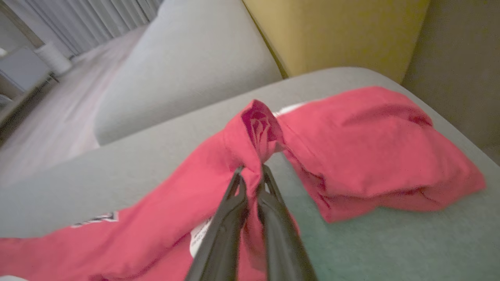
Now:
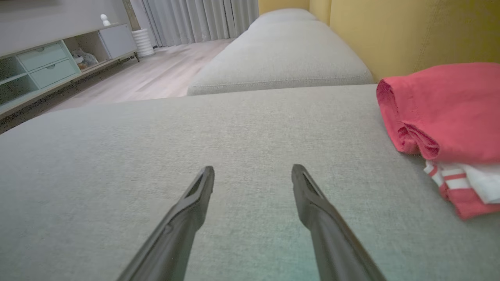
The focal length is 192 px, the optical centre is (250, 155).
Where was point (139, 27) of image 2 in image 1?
[42, 42]
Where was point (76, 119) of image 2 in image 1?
out of view
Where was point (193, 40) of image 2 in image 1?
[110, 36]
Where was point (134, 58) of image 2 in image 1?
[52, 80]
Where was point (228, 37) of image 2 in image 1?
[147, 21]
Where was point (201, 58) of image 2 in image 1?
[123, 57]
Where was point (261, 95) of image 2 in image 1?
[144, 147]
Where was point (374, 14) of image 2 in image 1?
out of view
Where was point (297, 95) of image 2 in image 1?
[177, 139]
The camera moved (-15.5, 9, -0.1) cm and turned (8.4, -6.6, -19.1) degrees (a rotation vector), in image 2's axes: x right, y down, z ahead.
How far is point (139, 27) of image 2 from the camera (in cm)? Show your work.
Match in image 1: (42, 42)
Lens distortion: too large to triangulate
Estimated depth ~ 276.2 cm
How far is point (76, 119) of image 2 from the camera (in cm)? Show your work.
Match in image 1: out of view, so can't triangulate
Estimated depth ~ 37.2 cm
